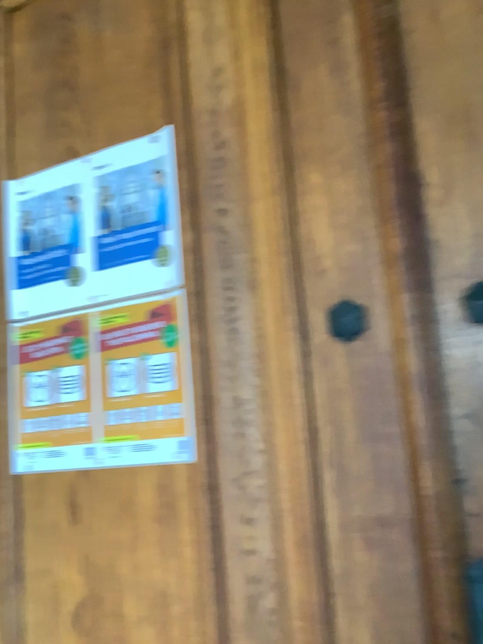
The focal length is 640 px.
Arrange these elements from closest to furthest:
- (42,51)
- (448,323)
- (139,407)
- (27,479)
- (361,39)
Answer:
1. (448,323)
2. (361,39)
3. (139,407)
4. (27,479)
5. (42,51)

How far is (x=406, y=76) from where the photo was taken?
98cm

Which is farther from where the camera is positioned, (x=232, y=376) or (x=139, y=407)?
(x=139, y=407)

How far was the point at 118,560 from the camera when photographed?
3.72 feet

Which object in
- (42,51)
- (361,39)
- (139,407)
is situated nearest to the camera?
(361,39)

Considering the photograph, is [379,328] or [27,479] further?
[27,479]

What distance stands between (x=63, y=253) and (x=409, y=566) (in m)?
0.85

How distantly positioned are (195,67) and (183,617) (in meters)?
0.96

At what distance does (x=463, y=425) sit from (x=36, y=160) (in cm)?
99

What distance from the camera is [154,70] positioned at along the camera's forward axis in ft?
4.00

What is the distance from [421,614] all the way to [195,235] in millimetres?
686

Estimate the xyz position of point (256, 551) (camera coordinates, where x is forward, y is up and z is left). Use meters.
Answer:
(1.01, -0.36, -0.02)

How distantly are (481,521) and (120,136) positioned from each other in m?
0.92

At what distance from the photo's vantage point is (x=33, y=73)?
1.38m

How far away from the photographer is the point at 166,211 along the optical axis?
1.16 m

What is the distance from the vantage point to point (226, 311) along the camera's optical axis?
3.55 ft

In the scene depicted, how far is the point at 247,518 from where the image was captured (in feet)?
3.35

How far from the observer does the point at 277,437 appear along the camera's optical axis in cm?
101

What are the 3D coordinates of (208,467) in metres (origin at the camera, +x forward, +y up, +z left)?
(1.04, -0.24, 0.05)

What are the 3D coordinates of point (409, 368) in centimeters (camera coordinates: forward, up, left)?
(92, -7, -24)

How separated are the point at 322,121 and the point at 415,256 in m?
0.29

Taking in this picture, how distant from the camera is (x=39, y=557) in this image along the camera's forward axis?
1220mm

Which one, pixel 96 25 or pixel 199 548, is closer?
pixel 199 548
